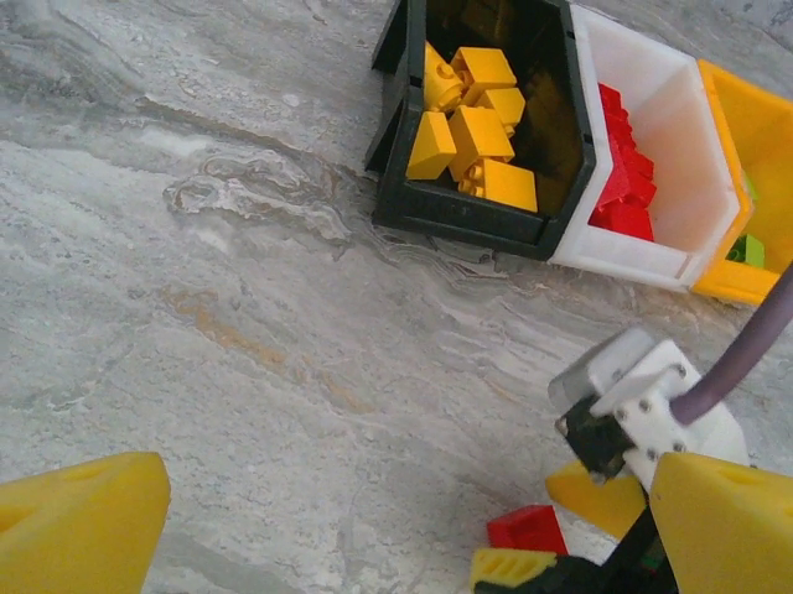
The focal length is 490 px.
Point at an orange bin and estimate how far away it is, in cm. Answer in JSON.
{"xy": [752, 118], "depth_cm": 42.1}
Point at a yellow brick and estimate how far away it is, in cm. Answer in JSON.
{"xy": [434, 154], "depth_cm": 30.4}
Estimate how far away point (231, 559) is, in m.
0.21
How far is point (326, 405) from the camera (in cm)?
25.5
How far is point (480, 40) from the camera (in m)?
0.35
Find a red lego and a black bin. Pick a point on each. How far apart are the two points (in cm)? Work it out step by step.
Red lego: pixel (529, 529), depth ≈ 24.9 cm
Black bin: pixel (533, 30), depth ≈ 34.6 cm
Difference across the image ≈ 31.2 cm
Depth difference = 34.6 − 24.9 = 9.7 cm
Straight-line distance = √(difference across the image² + depth difference²) = √(31.2² + 9.7²) = 32.7 cm
